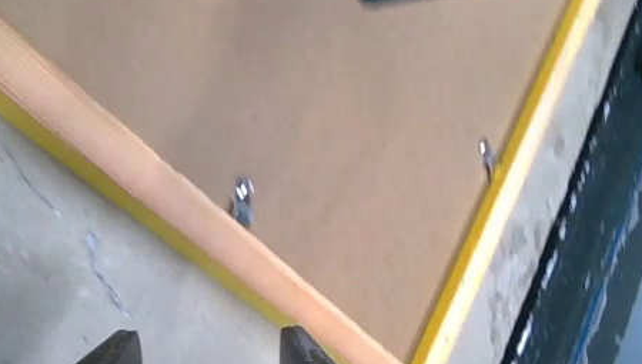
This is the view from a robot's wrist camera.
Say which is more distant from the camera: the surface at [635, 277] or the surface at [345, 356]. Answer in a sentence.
That's the surface at [635, 277].
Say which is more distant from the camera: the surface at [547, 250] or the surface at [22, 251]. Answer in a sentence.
That's the surface at [547, 250].
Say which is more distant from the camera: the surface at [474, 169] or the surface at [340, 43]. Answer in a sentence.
That's the surface at [474, 169].
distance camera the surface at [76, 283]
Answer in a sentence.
It's about 17.6 cm away.
